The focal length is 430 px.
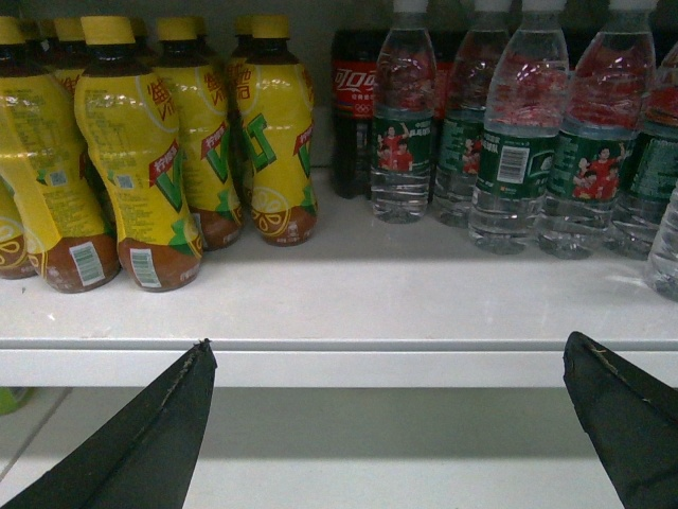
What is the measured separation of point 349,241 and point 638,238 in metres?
0.276

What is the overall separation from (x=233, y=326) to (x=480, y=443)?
0.364 m

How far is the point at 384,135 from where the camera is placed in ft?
1.415

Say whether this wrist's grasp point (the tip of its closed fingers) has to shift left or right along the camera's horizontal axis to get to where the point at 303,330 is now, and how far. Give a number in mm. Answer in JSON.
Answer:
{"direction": "left", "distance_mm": 42}

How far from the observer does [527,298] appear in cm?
35.7

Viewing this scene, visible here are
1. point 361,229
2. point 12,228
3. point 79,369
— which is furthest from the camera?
point 361,229

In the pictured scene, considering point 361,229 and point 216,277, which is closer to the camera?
point 216,277

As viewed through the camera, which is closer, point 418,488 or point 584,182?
point 584,182

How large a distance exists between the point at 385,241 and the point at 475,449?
286 millimetres

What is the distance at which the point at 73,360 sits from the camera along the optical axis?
309 mm

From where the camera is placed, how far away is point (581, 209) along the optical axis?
0.382 m

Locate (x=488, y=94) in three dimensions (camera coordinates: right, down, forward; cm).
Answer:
(12.4, -14.8, 37.2)

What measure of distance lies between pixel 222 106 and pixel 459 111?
0.732 feet

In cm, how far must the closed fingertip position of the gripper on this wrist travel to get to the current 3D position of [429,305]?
25.5

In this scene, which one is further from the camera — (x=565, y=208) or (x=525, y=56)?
(x=565, y=208)

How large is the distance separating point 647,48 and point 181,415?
412mm

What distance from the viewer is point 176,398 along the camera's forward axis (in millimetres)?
79

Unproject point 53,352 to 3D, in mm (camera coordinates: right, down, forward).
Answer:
(-213, 65, 307)

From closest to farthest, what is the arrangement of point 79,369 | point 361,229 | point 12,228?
point 79,369
point 12,228
point 361,229

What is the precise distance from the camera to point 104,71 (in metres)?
0.279

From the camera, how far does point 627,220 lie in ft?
1.303

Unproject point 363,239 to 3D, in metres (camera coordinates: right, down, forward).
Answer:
(0.017, -0.026, 0.448)

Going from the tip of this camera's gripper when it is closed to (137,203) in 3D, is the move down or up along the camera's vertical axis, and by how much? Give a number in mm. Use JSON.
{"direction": "up", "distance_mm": 68}

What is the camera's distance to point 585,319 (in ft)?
1.093

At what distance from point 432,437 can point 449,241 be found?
0.258 meters

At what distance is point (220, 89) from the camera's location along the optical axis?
36.4 centimetres

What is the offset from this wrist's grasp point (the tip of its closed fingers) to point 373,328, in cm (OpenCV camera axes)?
(1.1, 2.7, 22.5)
